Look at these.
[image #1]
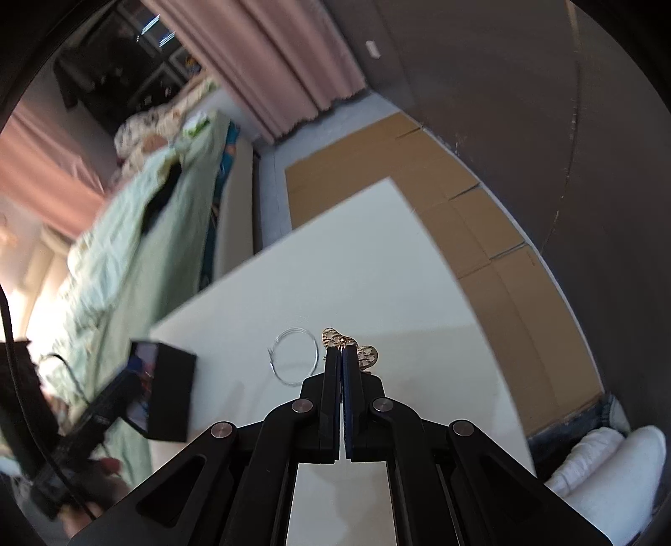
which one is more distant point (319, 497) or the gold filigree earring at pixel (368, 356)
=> point (319, 497)
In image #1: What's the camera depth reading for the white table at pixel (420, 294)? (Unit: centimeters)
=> 18.4 centimetres
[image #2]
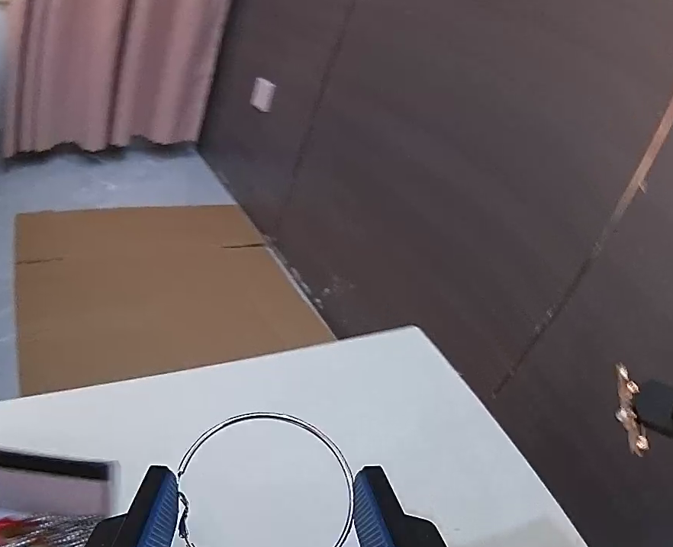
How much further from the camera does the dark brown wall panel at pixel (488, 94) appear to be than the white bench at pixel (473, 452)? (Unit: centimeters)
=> 41.4 centimetres
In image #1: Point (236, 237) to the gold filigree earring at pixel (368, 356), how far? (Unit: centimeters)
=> 78.5 centimetres
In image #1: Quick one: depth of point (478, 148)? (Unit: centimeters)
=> 59.5 centimetres
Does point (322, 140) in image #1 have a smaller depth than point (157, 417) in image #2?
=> no
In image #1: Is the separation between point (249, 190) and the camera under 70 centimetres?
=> no
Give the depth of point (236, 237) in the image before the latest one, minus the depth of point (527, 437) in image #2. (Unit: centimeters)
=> 11.6 centimetres
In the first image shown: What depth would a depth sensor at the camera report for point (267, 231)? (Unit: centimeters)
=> 105.5 centimetres
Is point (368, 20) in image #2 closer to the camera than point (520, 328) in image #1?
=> no
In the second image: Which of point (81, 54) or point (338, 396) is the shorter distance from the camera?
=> point (338, 396)
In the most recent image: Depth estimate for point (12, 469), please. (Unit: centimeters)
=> 14.4 centimetres
